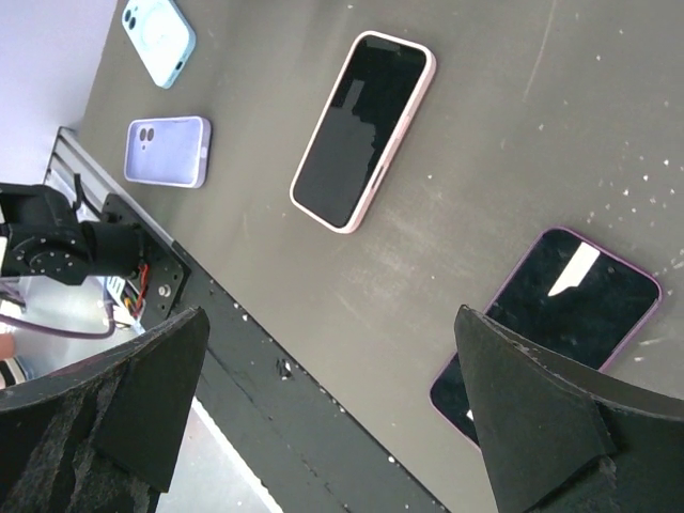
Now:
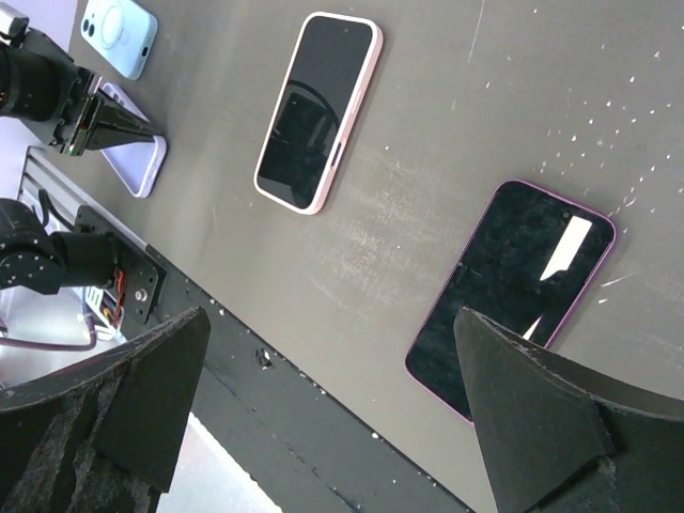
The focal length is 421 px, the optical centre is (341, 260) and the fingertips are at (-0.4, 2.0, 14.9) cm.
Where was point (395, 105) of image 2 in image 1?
[443, 135]
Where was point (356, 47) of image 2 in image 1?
[407, 72]
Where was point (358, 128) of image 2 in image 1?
[402, 154]
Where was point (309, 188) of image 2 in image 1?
[346, 207]
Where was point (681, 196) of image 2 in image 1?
out of view
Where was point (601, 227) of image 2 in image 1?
[645, 285]
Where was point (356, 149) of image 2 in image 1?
[397, 174]
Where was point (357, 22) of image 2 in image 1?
[410, 47]
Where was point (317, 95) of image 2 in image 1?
[363, 115]
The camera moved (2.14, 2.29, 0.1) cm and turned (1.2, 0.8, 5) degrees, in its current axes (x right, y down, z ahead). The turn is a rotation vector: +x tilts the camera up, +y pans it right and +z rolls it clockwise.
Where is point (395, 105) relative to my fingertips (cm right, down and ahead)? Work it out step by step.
Same point in image 1: (443, 135)
Lens distortion: small
With the camera's turn undone = (443, 135) rotated by (-1.2, -0.8, -5) degrees = (425, 137)
Disparity in y = 137 - 105 = 32 px
Pixels from centre = 137 - 260 = -123 px
Depth = (focal length * move down - pixels from centre * move ahead) / disparity = (421 * 2.29 - (-123) * 0.1) / 32 = (964.09 - (-12.3)) / 32 = 976.39 / 32 = 30.5 cm
Right of the camera = (x - centre x) * depth / focal length = (395 - 341) * 30.5 / 421 = 3.9 cm
Down from the camera = (y - centre y) * depth / focal length = (105 - 260) * 30.5 / 421 = -11.2 cm
Offset = (right, down, depth) - fingertips = (3.9, -11.2, 30.5) - (-0.4, 2.0, 14.9) = (4.3, -13.2, 15.6) cm
Between the fingers? no
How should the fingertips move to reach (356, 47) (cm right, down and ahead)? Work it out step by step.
Same point in image 1: (407, 72)
Lens distortion: small
With the camera's turn undone = (407, 72) rotated by (-1.2, -0.8, -5) degrees = (384, 78)
Disparity in y = 78 - 47 = 31 px
Pixels from centre = 78 - 260 = -182 px
Depth = (focal length * move down - pixels from centre * move ahead) / disparity = (421 * 2.29 - (-182) * 0.1) / 31 = (964.09 - (-18.2)) / 31 = 982.29 / 31 = 31.7 cm
Right of the camera ~ 1.1 cm
Down from the camera ~ -16.2 cm
Offset = (right, down, depth) - fingertips = (1.1, -16.2, 31.7) - (-0.4, 2.0, 14.9) = (1.5, -18.2, 16.8) cm
Between the fingers? no
